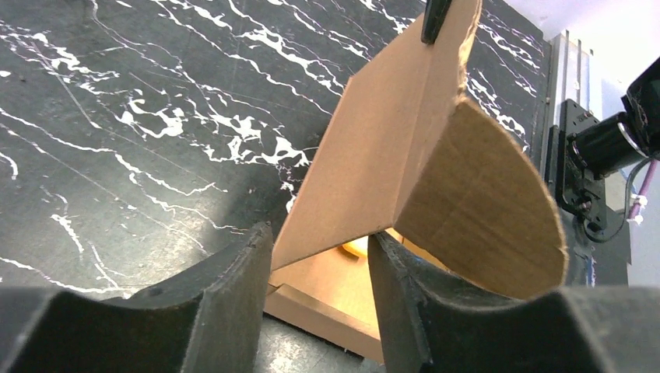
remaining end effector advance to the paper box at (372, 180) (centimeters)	0.5
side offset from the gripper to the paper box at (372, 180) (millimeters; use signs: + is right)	+21
